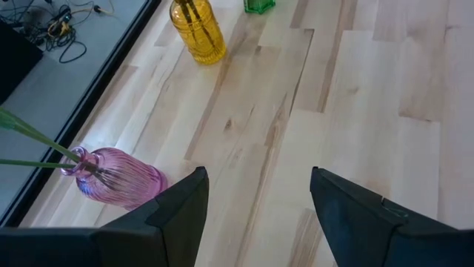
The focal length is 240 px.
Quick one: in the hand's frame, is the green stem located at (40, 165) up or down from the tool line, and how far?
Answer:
It's 0.043 metres down.
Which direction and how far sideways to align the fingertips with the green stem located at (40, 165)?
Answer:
From here, 0.189 metres to the left.
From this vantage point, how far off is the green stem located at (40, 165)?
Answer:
0.213 metres.
